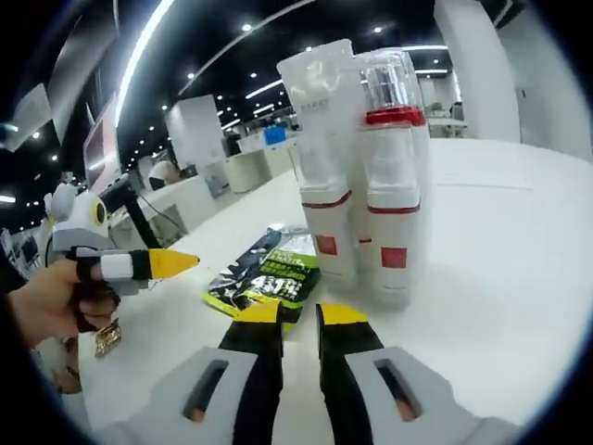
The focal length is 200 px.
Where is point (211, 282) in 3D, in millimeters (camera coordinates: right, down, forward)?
(-104, 75, 204)

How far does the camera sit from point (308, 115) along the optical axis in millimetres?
109

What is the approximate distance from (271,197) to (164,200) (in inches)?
60.00

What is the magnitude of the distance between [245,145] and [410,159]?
3403 millimetres

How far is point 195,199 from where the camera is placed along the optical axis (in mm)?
1707

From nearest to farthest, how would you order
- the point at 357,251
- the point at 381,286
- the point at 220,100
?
the point at 381,286, the point at 357,251, the point at 220,100

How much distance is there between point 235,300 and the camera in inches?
6.64

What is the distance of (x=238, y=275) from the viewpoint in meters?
0.203

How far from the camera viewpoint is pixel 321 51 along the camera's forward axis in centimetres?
9.7

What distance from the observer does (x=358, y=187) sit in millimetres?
122

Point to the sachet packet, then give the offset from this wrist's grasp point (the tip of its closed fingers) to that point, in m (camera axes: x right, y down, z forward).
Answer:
(263,272), offset (-0.050, 0.001, 0.070)

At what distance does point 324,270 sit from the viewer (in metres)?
0.145

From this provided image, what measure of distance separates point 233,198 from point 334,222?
337.3 centimetres

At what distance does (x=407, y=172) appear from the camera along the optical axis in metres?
0.081

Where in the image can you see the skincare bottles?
[366, 175]

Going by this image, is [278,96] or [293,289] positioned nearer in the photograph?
[293,289]

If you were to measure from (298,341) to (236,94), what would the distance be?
570.7cm

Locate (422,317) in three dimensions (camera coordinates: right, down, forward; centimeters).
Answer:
(8.7, 7.1, 10.7)

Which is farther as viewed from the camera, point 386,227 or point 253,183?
point 253,183
